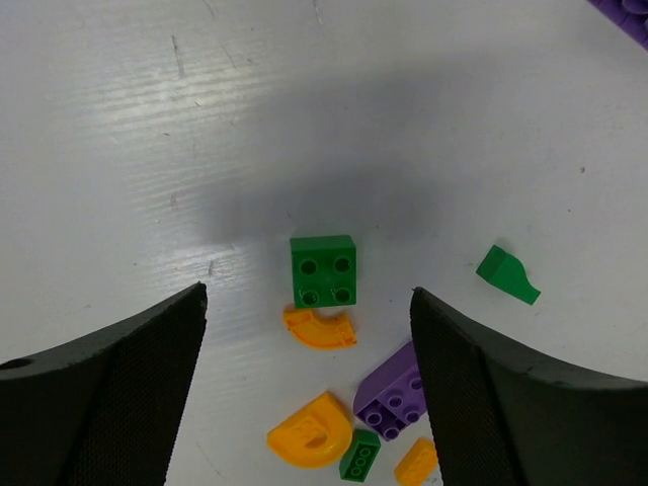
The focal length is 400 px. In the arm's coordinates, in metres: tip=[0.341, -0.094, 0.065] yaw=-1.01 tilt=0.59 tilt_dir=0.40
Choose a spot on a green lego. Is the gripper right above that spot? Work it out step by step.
Green lego: pixel (322, 258)
Going straight down, the gripper lands at: (301, 255)
Offset right in the image: about 0.011 m
Offset up in the image: about -0.002 m
Image right, in the arm's axes = (cos(yaw), sin(yaw)) = (cos(-1.01), sin(-1.01)) = (0.532, -0.847)
Image up, in the arm's axes = (-sin(yaw), cos(yaw)) = (0.847, 0.532)
Move = offset right * image right + offset up * image up = 0.011 * (0.532, -0.847) + (-0.002) * (0.847, 0.532) = (0.004, -0.010) m
New position = tip + move = (0.341, -0.094) + (0.004, -0.010) = (0.345, -0.104) m
Length of the move = sqrt(0.004^2 + (-0.010)^2) = 0.011 m
Lined up (within 0.02 m)? 0.011 < 0.02, so yes
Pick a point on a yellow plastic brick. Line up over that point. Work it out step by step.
Yellow plastic brick: pixel (316, 435)
Going straight down, the gripper lands at: (301, 255)
Offset right in the image: about 0.010 m
Offset up in the image: about -0.121 m
Image right, in the arm's axes = (cos(yaw), sin(yaw)) = (cos(-1.01), sin(-1.01)) = (0.532, -0.847)
Image up, in the arm's axes = (-sin(yaw), cos(yaw)) = (0.847, 0.532)
Move = offset right * image right + offset up * image up = 0.010 * (0.532, -0.847) + (-0.121) * (0.847, 0.532) = (-0.097, -0.073) m
New position = tip + move = (0.341, -0.094) + (-0.097, -0.073) = (0.244, -0.167) m
Length of the move = sqrt((-0.097)^2 + (-0.073)^2) = 0.121 m
Already lined up (within 0.02 m)? 0.121 >= 0.02, so no
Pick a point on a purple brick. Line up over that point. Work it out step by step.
Purple brick: pixel (390, 400)
Going straight down, the gripper lands at: (301, 255)
Offset right in the image: about 0.050 m
Offset up in the image: about -0.087 m
Image right, in the arm's axes = (cos(yaw), sin(yaw)) = (cos(-1.01), sin(-1.01)) = (0.532, -0.847)
Image up, in the arm's axes = (-sin(yaw), cos(yaw)) = (0.847, 0.532)
Move = offset right * image right + offset up * image up = 0.050 * (0.532, -0.847) + (-0.087) * (0.847, 0.532) = (-0.047, -0.089) m
New position = tip + move = (0.341, -0.094) + (-0.047, -0.089) = (0.294, -0.183) m
Length of the move = sqrt((-0.047)^2 + (-0.089)^2) = 0.101 m
Already lined up (within 0.02 m)? 0.101 >= 0.02, so no
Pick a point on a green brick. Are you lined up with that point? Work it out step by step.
Green brick: pixel (356, 463)
Going straight down, the gripper lands at: (301, 255)
Offset right in the image: about 0.036 m
Offset up in the image: about -0.144 m
Image right, in the arm's axes = (cos(yaw), sin(yaw)) = (cos(-1.01), sin(-1.01)) = (0.532, -0.847)
Image up, in the arm's axes = (-sin(yaw), cos(yaw)) = (0.847, 0.532)
Move = offset right * image right + offset up * image up = 0.036 * (0.532, -0.847) + (-0.144) * (0.847, 0.532) = (-0.103, -0.107) m
New position = tip + move = (0.341, -0.094) + (-0.103, -0.107) = (0.238, -0.201) m
Length of the move = sqrt((-0.103)^2 + (-0.107)^2) = 0.149 m
Lined up (within 0.02 m)? 0.149 >= 0.02, so no
